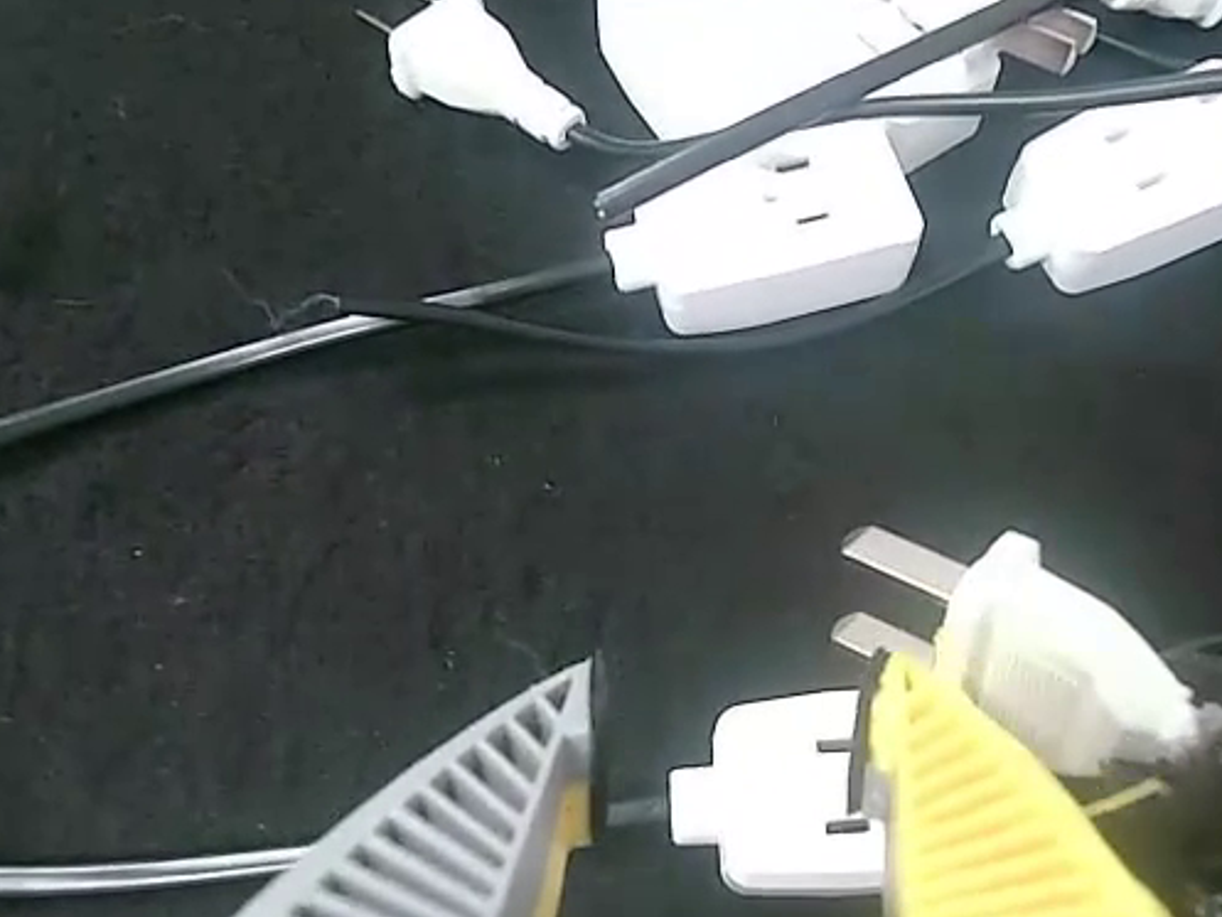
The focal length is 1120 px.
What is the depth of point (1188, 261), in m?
0.228
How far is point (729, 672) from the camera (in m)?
0.187
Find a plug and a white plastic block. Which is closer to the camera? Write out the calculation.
Plug: at (456, 55), depth ≈ 22.0 cm
White plastic block: at (768, 800), depth ≈ 16.4 cm
Depths: 16.4 < 22.0
Closer to the camera: white plastic block
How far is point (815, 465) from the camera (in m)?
0.203
